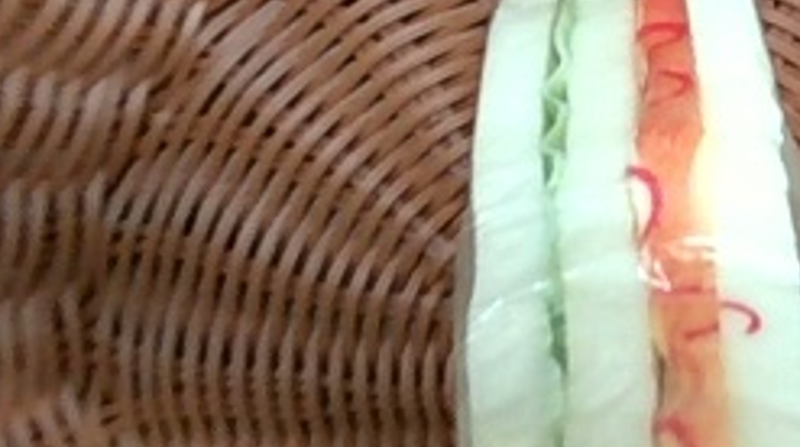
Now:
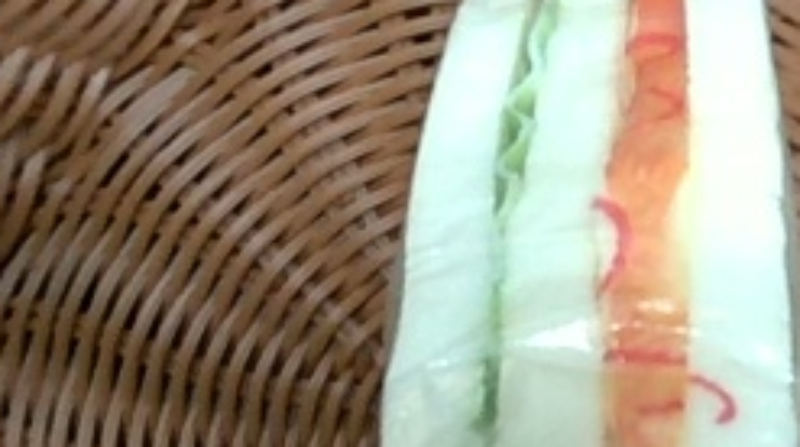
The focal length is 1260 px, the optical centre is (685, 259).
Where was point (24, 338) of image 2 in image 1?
[132, 259]
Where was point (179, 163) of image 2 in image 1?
[273, 90]
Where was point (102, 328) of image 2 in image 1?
[204, 249]
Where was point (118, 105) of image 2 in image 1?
[214, 36]
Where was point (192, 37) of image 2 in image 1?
out of view
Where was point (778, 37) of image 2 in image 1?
out of view
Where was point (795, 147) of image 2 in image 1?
out of view
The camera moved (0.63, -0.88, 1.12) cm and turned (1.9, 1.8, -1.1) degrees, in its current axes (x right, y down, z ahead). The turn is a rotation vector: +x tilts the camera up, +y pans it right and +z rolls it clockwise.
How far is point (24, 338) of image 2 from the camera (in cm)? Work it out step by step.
Same point in image 1: (132, 259)
Lens distortion: small
With the camera's turn undone = (132, 259) rotated by (-1.9, -1.8, 1.1) degrees = (84, 290)
Shift in x = 84 − 24 = 60 px
Pixels from centre = 84 − 685 = -601 px
Depth = (focal length × move right − pixels from centre × move ahead) ÷ shift = (1260 × 0.63 − (-601) × 1.12) ÷ 60 = (793.8 − (-673.12)) ÷ 60 = 1466.92 ÷ 60 = 24.4 cm
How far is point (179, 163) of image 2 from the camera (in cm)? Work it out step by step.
Same point in image 1: (273, 90)
Lens distortion: small
With the camera's turn undone = (273, 90) rotated by (-1.9, -1.8, 1.1) degrees = (233, 122)
Shift in x = 233 − 179 = 54 px
Pixels from centre = 233 − 685 = -452 px
Depth = (focal length × move right − pixels from centre × move ahead) ÷ shift = (1260 × 0.63 − (-452) × 1.12) ÷ 54 = (793.8 − (-506.24)) ÷ 54 = 1300.04 ÷ 54 = 24.1 cm
